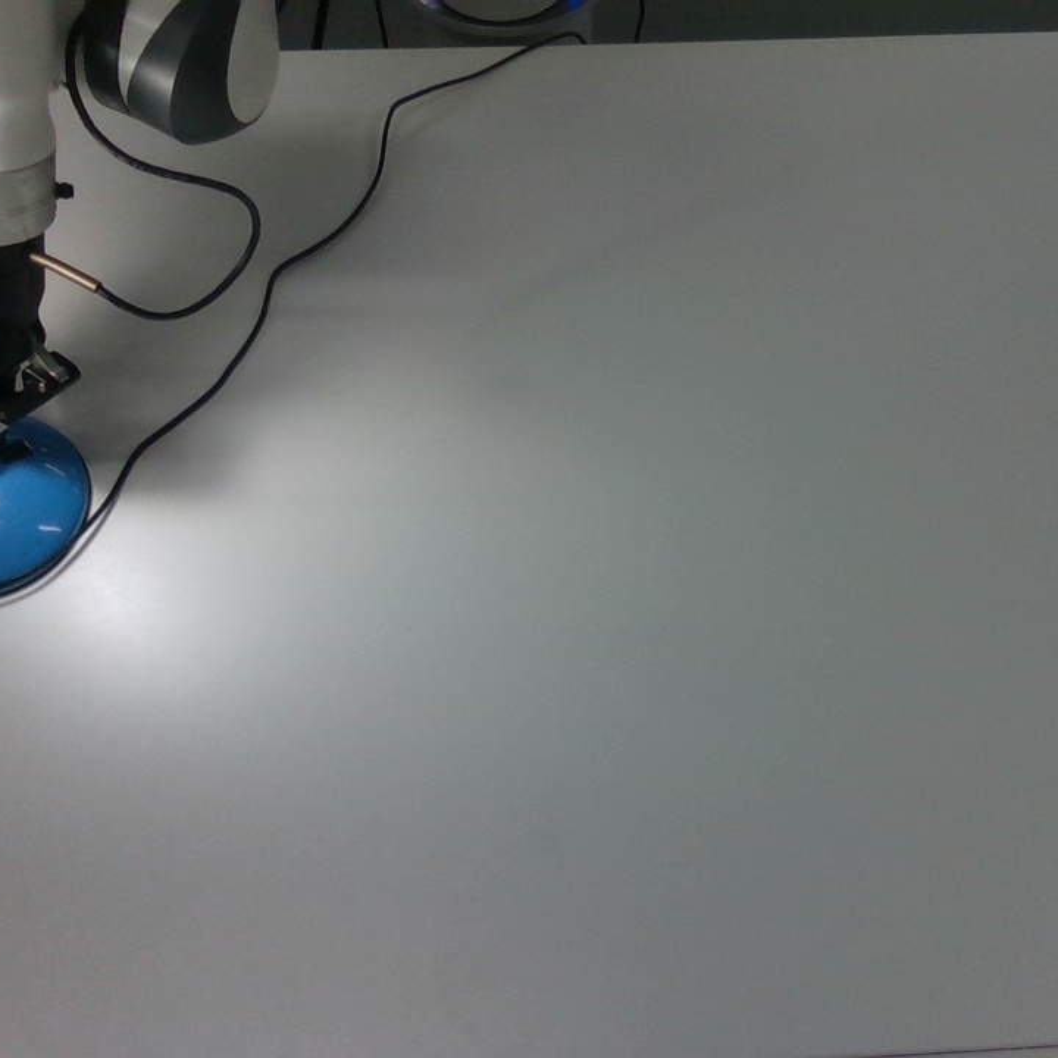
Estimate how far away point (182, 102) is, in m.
0.722
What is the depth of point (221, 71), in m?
0.719
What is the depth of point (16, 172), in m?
0.706
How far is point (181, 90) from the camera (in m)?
0.716
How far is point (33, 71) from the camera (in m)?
0.680
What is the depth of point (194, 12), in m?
0.705
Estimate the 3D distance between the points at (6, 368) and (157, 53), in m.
0.223
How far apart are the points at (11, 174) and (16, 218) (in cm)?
2.8
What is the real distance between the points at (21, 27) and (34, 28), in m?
0.009
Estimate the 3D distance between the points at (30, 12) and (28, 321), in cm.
19.3
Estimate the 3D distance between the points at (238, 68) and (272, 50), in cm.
3.2
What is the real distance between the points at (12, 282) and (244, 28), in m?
0.199
